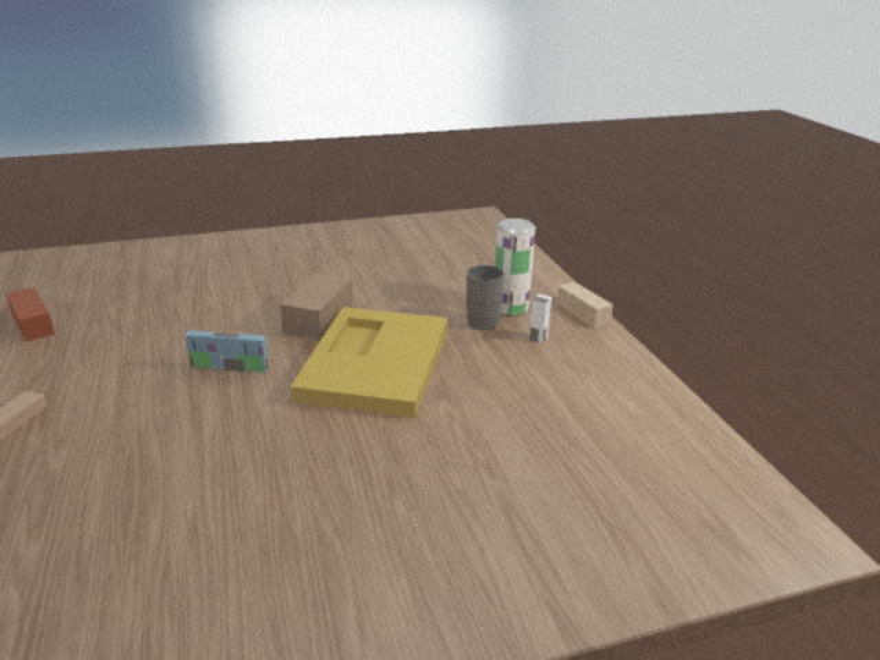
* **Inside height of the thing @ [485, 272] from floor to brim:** 7.5cm
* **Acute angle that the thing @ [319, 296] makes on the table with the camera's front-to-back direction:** 17 deg
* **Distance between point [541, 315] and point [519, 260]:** 9.0cm
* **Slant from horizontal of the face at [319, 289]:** 0 deg
